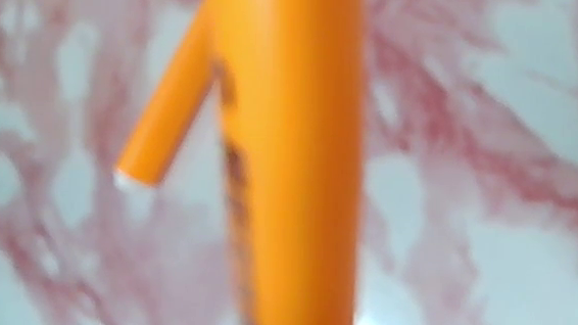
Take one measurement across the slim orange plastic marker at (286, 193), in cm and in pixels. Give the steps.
True span ≈ 1.4 cm
Edge pixels: (227, 193), (360, 193)
Span in pixels = 360 - 227 = 133 px
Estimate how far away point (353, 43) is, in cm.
6.3
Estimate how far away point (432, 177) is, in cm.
19.1
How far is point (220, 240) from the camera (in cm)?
22.4
